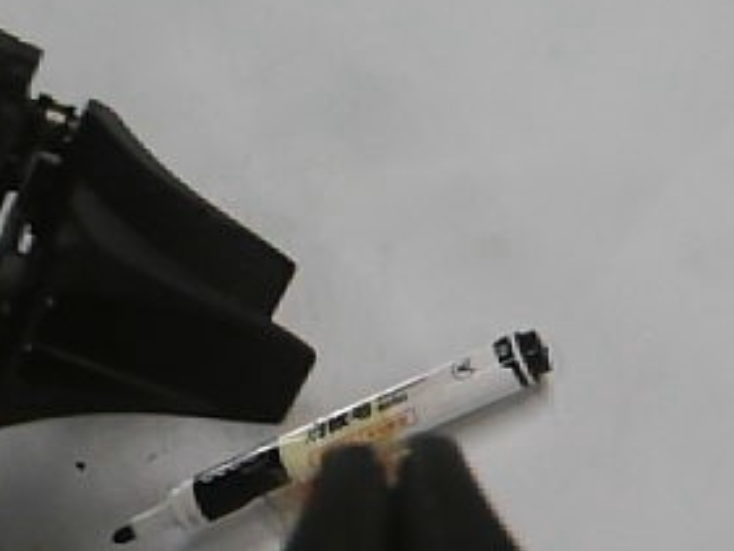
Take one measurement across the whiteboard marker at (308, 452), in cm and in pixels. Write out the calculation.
Actual size ≈ 14.9 cm
Opposite edges: (113, 538), (546, 349)
Size in pixels = √((546 − 113)² + (538 − 349)²) = 472 px
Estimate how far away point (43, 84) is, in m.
0.54
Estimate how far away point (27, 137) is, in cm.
31.5
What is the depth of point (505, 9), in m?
0.44
